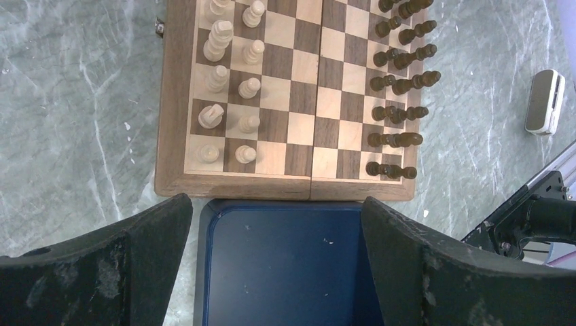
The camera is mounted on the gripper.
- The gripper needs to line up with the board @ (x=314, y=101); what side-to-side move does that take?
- 3.2 cm right.
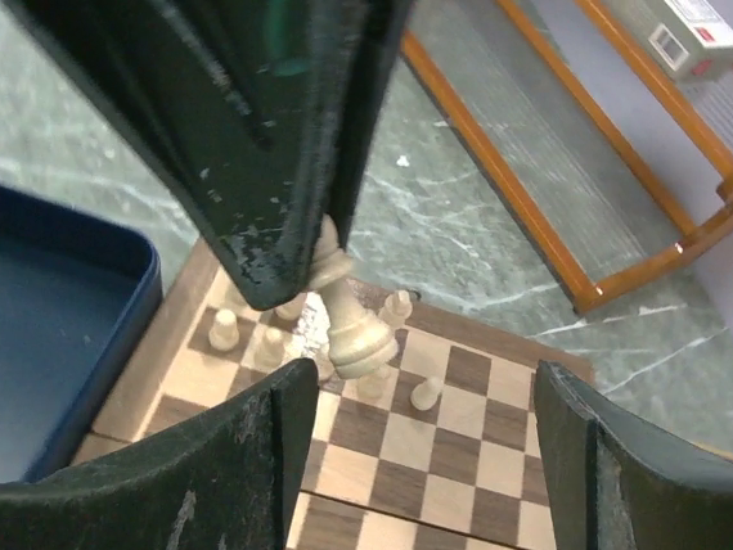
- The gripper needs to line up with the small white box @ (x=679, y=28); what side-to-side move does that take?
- 16.8 cm right.
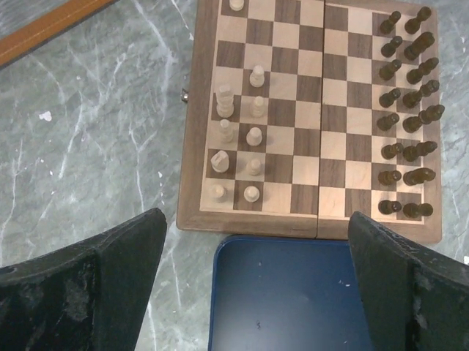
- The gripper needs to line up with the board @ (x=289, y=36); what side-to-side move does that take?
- 2.7 cm right.
